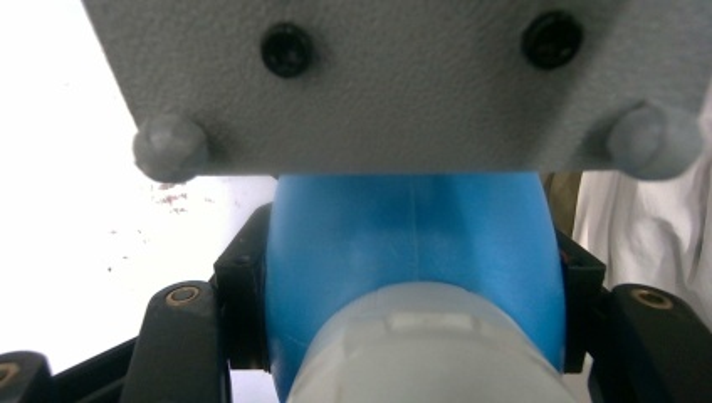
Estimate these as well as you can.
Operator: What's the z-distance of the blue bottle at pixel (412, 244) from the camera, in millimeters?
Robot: 68 mm, roughly.
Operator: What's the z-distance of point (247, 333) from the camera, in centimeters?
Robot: Looks like 7.7 cm.
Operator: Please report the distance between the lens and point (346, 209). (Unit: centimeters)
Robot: It's about 7.1 cm away.
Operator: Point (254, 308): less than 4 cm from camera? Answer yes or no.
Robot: No.
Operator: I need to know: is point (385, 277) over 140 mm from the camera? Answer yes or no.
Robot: No.
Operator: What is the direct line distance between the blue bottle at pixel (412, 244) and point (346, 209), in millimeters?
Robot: Best guess: 14 mm.
